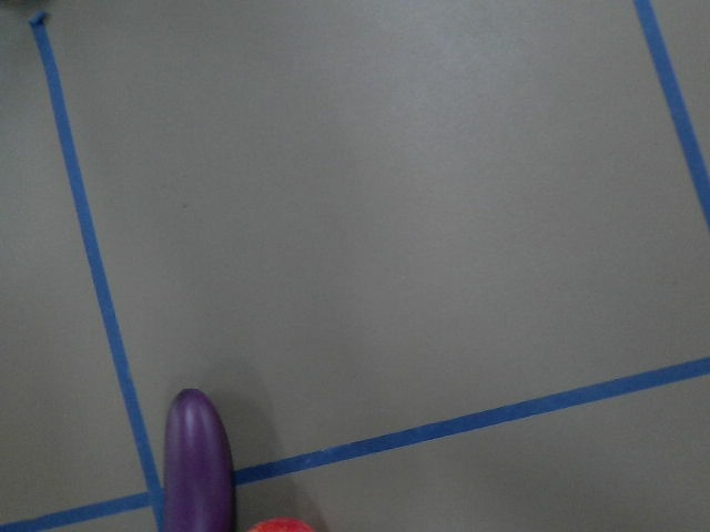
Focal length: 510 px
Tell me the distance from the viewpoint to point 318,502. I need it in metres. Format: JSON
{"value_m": 0.335}
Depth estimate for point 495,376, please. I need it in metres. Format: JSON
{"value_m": 0.325}
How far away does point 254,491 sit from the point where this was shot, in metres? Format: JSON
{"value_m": 0.341}
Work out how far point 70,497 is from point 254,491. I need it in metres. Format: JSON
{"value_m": 0.133}
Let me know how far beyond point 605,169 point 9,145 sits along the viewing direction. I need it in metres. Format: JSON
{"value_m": 0.051}
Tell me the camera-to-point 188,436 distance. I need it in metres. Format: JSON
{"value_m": 0.317}
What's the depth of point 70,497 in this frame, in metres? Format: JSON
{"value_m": 0.356}
